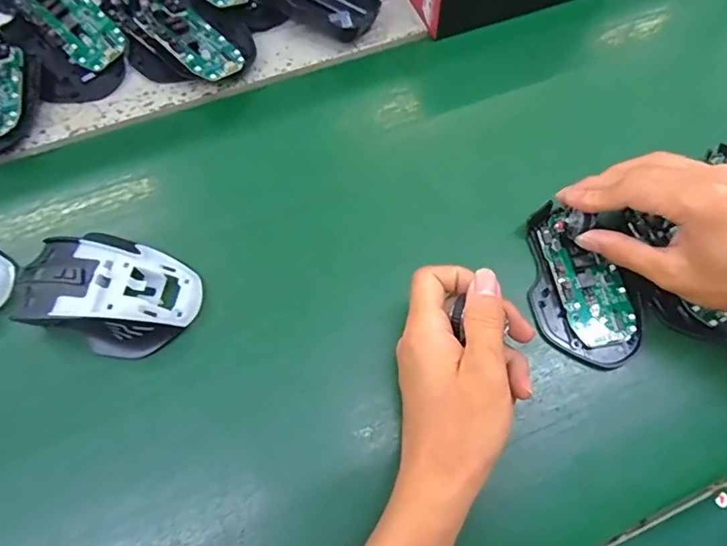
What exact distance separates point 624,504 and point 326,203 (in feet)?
0.963

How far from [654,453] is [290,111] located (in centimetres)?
36.4

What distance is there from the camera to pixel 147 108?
0.408m

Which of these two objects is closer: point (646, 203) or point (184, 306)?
point (646, 203)

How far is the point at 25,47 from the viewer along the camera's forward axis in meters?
0.428

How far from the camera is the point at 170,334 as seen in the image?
1.074 feet

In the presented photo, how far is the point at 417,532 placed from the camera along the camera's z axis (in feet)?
0.756

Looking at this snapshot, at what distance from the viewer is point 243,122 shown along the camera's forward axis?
0.412 metres

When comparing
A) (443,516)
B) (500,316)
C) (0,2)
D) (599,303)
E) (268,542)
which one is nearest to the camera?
(443,516)

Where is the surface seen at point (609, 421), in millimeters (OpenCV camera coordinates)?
(156, 94, 310)

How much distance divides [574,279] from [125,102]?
376 mm

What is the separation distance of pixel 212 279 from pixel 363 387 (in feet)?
0.434

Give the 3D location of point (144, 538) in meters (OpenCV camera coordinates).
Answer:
(-0.125, 0.152, 0.288)

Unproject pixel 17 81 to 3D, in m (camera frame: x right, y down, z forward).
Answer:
(-0.273, -0.151, 0.402)

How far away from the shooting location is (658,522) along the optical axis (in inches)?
11.35

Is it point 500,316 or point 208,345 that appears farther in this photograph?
point 208,345

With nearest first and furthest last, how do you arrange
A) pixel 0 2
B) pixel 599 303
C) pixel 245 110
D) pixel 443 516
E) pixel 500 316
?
pixel 443 516, pixel 500 316, pixel 599 303, pixel 245 110, pixel 0 2

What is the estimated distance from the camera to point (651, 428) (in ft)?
1.010

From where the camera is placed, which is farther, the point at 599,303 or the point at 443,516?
the point at 599,303

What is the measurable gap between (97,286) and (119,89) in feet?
0.639

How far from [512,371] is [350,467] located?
0.407 ft

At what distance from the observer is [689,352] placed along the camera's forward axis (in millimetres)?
327

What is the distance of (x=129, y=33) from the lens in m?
0.425
